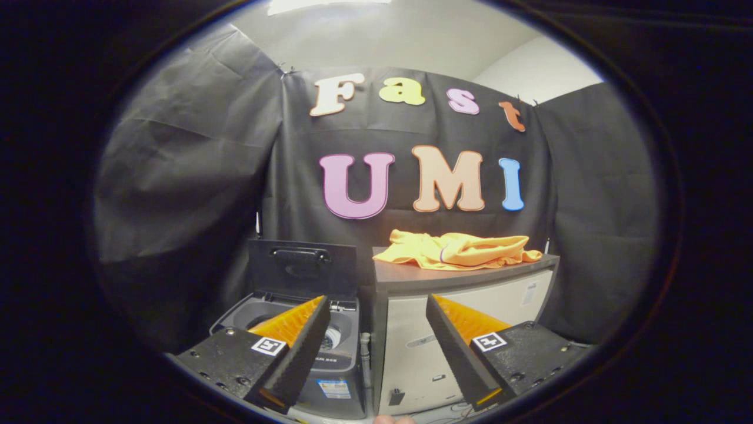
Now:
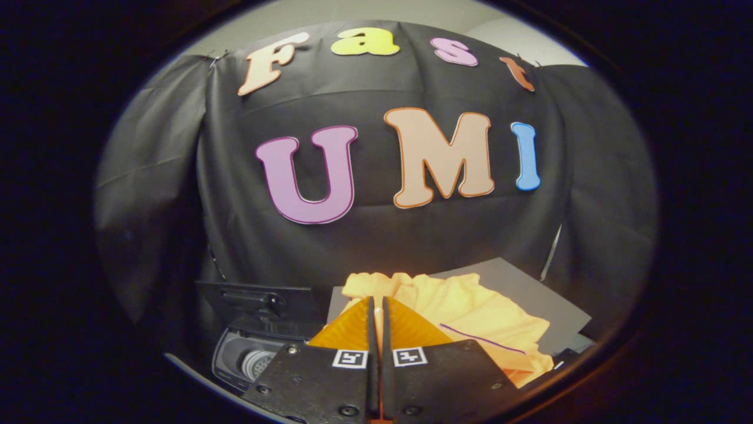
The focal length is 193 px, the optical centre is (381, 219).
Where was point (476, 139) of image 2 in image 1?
[471, 170]
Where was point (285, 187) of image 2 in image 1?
[337, 189]
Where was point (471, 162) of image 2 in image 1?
[467, 185]
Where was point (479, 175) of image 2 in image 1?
[472, 196]
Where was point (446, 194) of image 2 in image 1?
[448, 206]
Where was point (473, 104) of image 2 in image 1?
[471, 144]
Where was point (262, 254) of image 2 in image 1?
[302, 238]
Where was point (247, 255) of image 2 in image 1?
[288, 237]
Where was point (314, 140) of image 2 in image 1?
[365, 159]
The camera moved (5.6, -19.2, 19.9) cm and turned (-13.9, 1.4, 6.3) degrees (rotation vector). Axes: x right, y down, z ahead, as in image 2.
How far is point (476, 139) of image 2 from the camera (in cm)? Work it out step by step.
In image 1: (471, 170)
Lens distortion: too large to triangulate
Depth ≈ 47.7 cm
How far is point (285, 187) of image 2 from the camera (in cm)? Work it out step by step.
In image 1: (337, 189)
Lens distortion: too large to triangulate
Depth ≈ 50.3 cm
